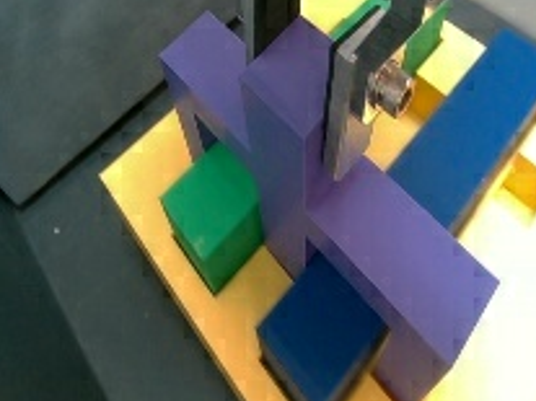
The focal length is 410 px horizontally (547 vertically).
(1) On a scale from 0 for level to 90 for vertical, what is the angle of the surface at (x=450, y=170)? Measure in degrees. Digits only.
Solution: 2
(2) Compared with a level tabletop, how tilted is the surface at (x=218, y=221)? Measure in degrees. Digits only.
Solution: 0
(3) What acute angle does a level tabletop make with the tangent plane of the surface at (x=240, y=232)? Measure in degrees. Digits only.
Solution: 88
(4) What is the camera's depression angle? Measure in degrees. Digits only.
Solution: 56
